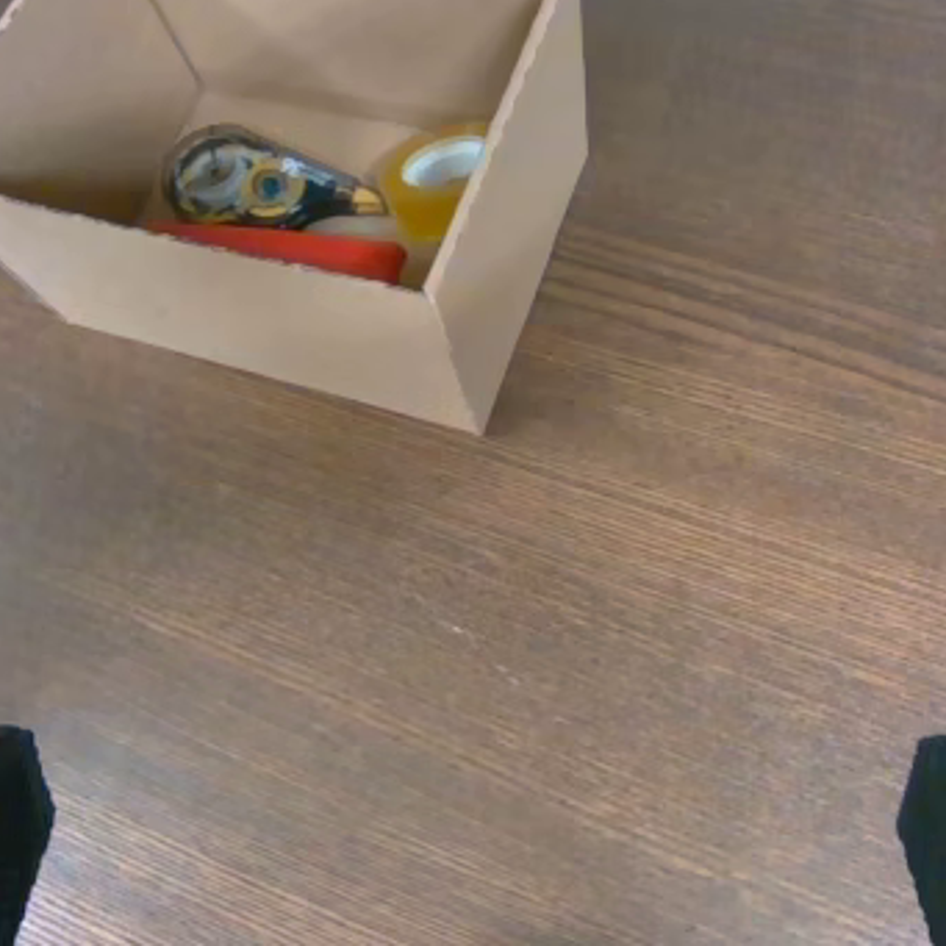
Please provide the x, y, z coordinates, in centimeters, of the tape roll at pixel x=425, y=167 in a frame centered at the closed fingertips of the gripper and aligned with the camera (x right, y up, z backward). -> (-2.1, 14.6, -26.8)
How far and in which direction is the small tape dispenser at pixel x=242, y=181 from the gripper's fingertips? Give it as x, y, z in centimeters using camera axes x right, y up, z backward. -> (-10.0, 14.7, -28.9)
